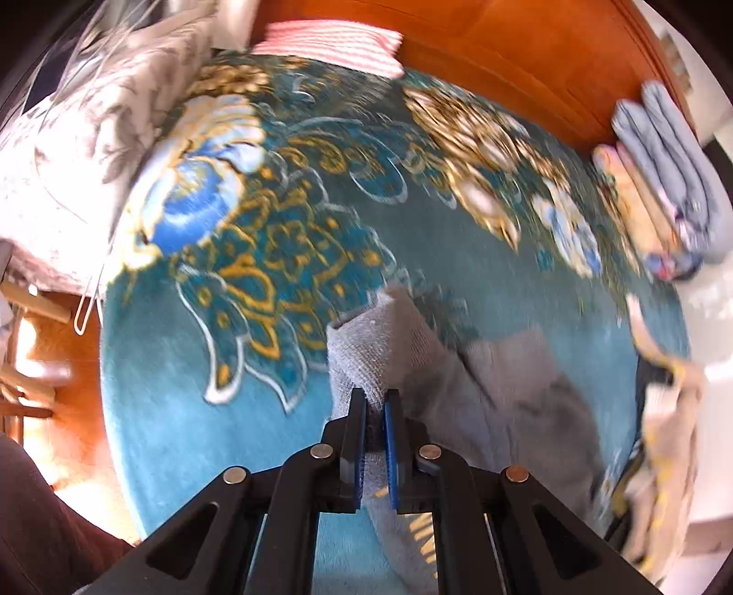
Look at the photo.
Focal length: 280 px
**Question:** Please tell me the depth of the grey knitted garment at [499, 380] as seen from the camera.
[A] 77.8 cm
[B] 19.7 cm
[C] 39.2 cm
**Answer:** B

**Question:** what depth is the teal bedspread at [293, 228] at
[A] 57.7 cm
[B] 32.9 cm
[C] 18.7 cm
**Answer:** C

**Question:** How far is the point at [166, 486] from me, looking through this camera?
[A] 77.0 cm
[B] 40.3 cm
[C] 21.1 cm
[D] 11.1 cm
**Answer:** D

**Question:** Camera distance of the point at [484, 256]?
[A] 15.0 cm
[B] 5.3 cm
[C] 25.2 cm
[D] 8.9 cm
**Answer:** C

